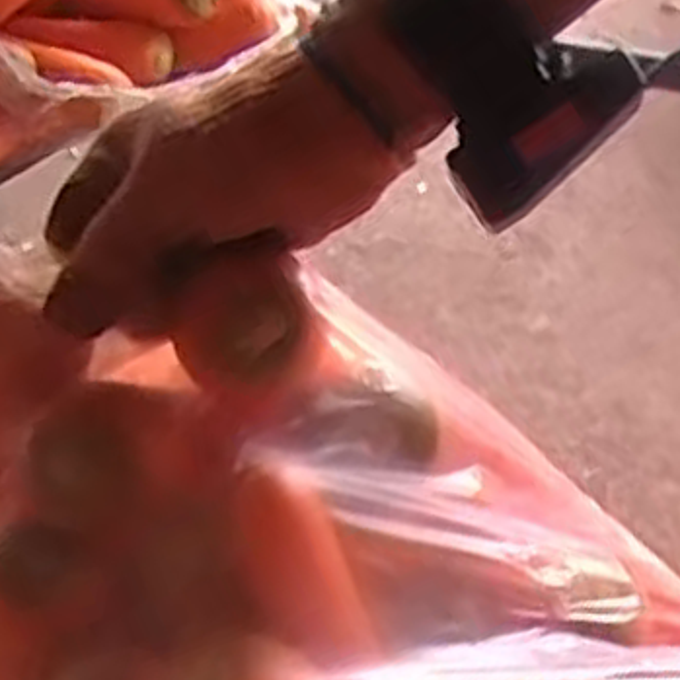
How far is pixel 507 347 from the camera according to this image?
4.859ft

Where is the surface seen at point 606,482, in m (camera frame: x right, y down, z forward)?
(0.255, 0.137, 1.282)

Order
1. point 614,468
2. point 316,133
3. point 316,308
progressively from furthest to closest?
point 614,468 → point 316,308 → point 316,133

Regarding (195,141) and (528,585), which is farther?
(528,585)

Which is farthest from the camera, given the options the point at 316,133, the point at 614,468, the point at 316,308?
the point at 614,468

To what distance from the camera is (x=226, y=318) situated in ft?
1.52

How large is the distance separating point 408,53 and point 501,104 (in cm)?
3.6

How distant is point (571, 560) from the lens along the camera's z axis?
19.74 inches

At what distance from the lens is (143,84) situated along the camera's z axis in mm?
1020

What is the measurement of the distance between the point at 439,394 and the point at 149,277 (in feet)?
0.41

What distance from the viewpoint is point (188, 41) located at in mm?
1058

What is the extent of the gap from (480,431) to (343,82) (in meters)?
0.16

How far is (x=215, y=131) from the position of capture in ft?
1.44

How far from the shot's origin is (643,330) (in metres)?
1.53

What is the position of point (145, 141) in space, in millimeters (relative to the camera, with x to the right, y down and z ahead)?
(-68, -70, 450)

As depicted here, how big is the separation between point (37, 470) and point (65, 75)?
22.23 inches

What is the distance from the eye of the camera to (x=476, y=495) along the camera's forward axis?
50.7cm

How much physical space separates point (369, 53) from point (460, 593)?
7.62 inches

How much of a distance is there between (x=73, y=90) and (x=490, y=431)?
54.7cm

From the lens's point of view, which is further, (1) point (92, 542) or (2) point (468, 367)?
(2) point (468, 367)

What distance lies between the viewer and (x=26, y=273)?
48.6 cm

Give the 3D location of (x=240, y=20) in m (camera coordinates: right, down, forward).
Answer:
(-0.083, -0.268, 1.080)

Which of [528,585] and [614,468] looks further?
[614,468]
